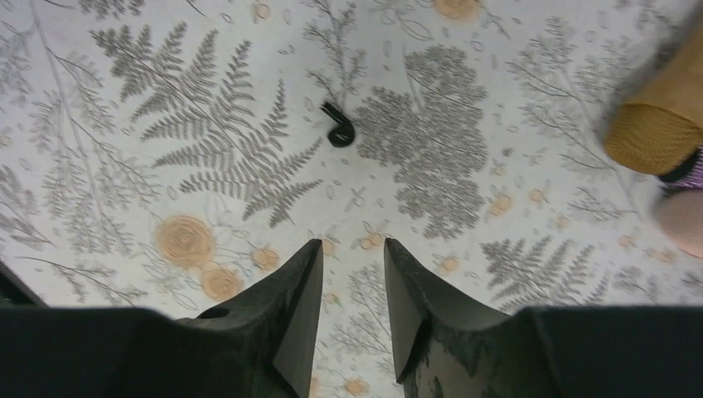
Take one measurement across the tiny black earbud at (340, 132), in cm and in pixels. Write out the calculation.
Actual size ≈ 2.5 cm
Endpoints: (335, 108), (344, 146)
Size in pixels = sqrt((344 - 335)^2 + (146 - 108)^2) = 39 px
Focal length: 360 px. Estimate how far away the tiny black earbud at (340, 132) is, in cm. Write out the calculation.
Depth = focal length * actual size / size in pixels = 360 * 2.5 / 39 = 23.1 cm
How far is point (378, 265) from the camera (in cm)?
26.7
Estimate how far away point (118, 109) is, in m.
0.220
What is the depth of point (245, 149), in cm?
23.3
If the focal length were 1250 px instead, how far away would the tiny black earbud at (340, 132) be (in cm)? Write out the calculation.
Depth = focal length * actual size / size in pixels = 1250 * 2.5 / 39 = 80.1 cm
